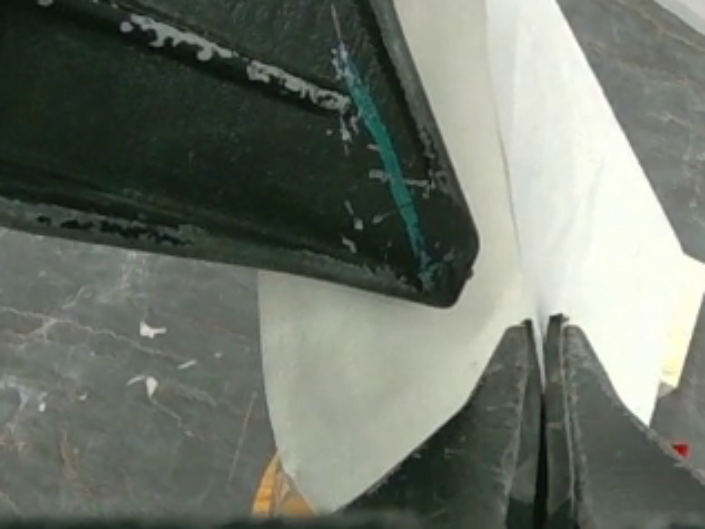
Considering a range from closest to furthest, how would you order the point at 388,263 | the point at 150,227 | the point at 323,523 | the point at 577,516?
the point at 323,523
the point at 577,516
the point at 150,227
the point at 388,263

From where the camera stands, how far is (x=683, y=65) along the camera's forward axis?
0.567 meters

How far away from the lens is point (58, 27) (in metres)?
0.112

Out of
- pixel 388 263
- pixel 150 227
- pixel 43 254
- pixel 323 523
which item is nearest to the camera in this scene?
pixel 323 523

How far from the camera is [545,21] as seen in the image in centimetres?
15.7

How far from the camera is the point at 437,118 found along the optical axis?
0.504 feet

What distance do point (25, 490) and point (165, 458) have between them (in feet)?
0.173

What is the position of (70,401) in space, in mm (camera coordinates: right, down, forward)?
(-113, 57, 435)

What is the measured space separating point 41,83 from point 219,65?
20mm

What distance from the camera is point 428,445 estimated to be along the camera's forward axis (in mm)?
96

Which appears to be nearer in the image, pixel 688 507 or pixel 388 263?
pixel 688 507

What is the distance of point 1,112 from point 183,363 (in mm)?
342

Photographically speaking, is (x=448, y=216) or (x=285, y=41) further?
(x=448, y=216)

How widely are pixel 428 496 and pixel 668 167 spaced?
0.490m

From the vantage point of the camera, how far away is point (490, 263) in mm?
151

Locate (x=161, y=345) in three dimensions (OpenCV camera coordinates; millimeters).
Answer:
(-80, 35, 449)

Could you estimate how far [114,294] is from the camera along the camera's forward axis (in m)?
0.455

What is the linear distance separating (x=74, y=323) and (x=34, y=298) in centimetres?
2.0

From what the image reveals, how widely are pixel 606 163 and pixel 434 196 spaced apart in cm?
3.6

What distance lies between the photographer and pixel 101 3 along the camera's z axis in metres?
0.113

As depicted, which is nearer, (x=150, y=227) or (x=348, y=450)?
(x=150, y=227)

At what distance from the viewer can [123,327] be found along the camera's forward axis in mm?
451

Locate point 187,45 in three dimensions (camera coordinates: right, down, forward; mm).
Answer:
(-18, -26, 119)
